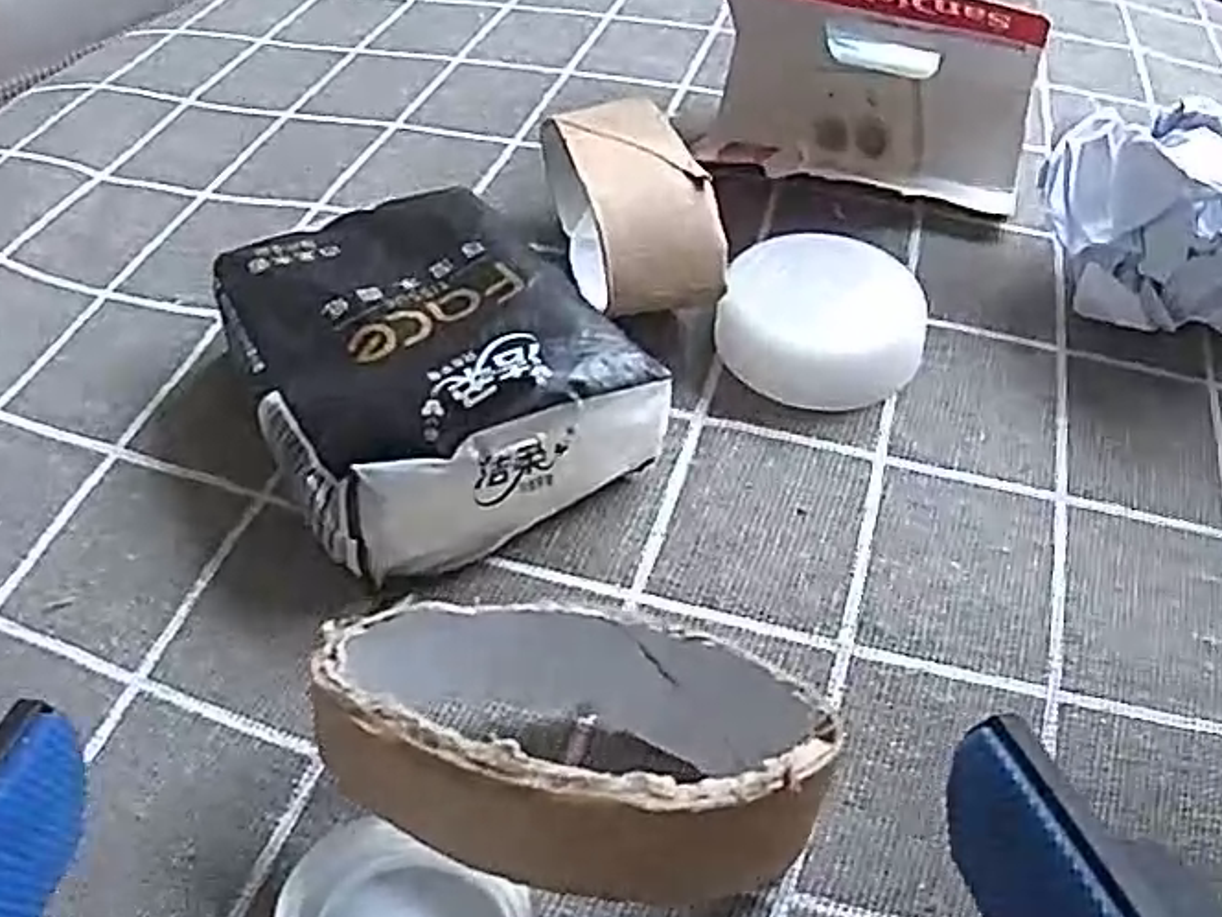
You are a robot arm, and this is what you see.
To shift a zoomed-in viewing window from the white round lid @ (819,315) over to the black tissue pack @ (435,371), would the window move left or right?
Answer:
left
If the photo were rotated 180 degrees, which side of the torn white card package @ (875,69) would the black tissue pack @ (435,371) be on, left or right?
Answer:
right
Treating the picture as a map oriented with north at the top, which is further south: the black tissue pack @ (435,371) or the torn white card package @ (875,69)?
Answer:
the black tissue pack
